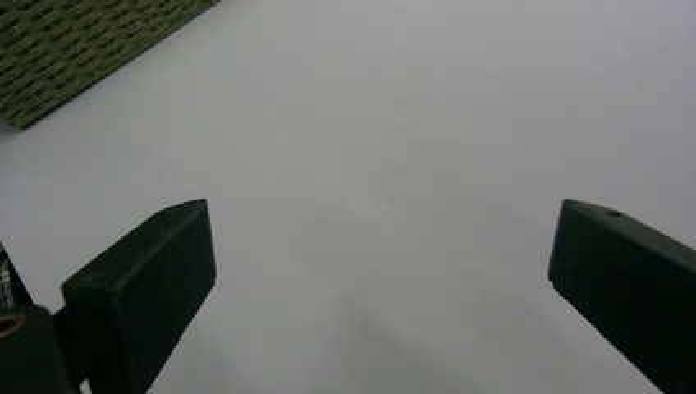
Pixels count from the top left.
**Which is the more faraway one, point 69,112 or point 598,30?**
point 69,112

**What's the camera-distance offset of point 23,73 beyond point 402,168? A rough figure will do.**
~3 inches

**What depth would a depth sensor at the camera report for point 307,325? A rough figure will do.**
~8 inches

